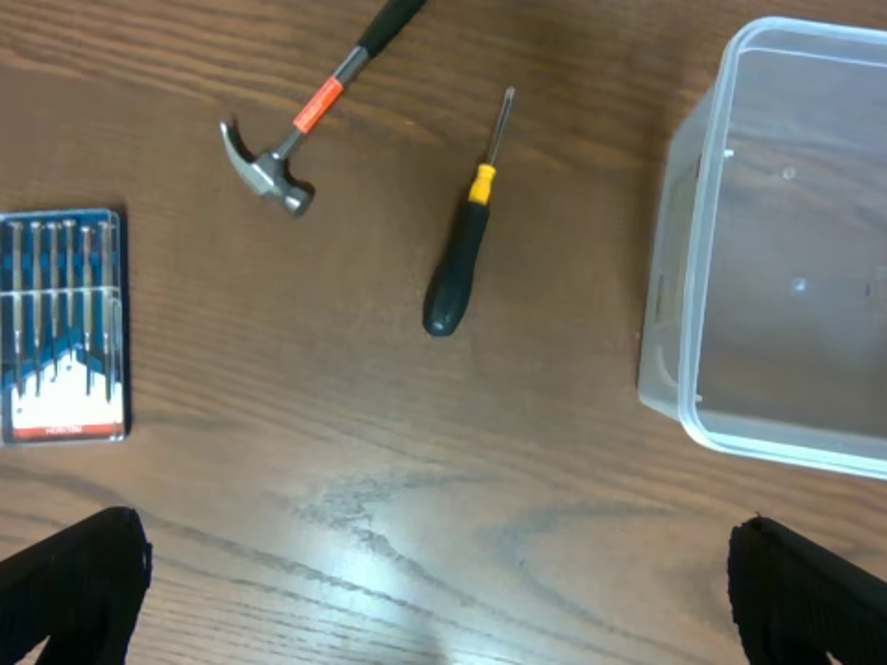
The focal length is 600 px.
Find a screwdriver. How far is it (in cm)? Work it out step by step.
Location: (449, 289)
Edge pixels: (437, 337), (507, 92)
Size in pixels = sqrt((507 - 437)**2 + (337 - 92)**2) = 255 px
Physical size ~ 14.9 cm
Depth = focal length * physical size / size in pixels = 600 * 14.9 / 255 = 35.1 cm
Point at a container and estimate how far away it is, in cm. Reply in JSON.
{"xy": [836, 335], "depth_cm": 34.0}
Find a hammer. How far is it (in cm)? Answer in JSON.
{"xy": [261, 169], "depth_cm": 34.3}
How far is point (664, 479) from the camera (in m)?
0.34
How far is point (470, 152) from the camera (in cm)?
34.8
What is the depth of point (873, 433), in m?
0.34
